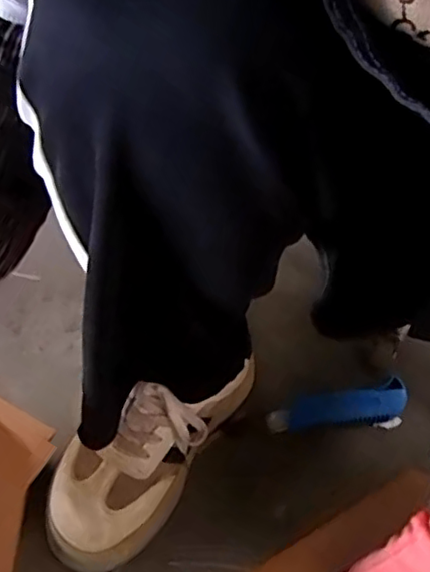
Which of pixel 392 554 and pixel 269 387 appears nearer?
pixel 392 554

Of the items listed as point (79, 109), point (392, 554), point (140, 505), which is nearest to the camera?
point (79, 109)

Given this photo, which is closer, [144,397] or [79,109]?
[79,109]

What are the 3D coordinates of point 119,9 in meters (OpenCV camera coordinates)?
(-0.031, -0.090, 0.196)

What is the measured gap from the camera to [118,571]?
496mm

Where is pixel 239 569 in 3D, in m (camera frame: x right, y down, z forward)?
(0.019, 0.225, 0.504)

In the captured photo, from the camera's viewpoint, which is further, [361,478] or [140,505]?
[361,478]

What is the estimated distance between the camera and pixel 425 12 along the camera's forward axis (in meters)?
0.209

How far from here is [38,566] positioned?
47.4cm

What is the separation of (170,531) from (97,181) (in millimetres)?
379

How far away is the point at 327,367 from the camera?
2.067 feet

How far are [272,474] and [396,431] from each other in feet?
0.433

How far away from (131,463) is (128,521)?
4.2cm

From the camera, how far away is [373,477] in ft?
1.883

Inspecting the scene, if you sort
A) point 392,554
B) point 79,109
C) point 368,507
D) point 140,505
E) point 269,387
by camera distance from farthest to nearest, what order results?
point 269,387, point 368,507, point 140,505, point 392,554, point 79,109

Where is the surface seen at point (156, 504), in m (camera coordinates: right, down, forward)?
(-0.046, 0.173, 0.500)

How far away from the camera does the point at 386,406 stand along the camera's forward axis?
2.003ft

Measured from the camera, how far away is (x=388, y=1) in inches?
8.53

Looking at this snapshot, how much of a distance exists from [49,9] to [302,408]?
18.17 inches

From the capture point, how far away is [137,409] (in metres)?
0.503

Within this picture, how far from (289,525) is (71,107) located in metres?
0.427

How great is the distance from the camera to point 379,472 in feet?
1.890

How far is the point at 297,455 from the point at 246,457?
0.047 meters
